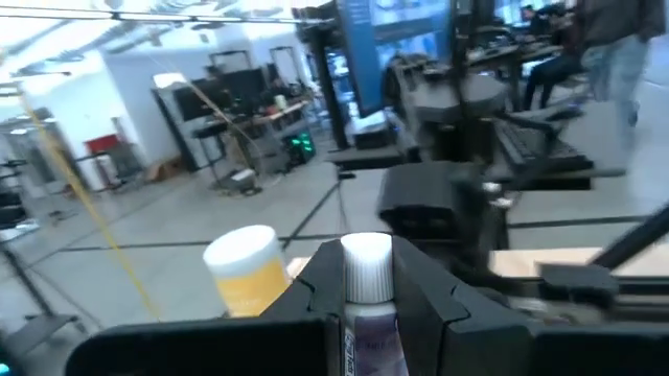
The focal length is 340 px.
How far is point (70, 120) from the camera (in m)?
5.441
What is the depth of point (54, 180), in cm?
549.1
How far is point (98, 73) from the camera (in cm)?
535.0
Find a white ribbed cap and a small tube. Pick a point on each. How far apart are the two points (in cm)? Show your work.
White ribbed cap: at (366, 265), depth ≈ 9.5 cm
Small tube: at (368, 334), depth ≈ 9.2 cm
Gap in the image plane ≈ 1.8 cm
Depth gap = 9.5 − 9.2 = 0.3 cm
Distance = √(gap in the image plane² + depth gap²) = √(1.8² + 0.3²) = 1.8 cm
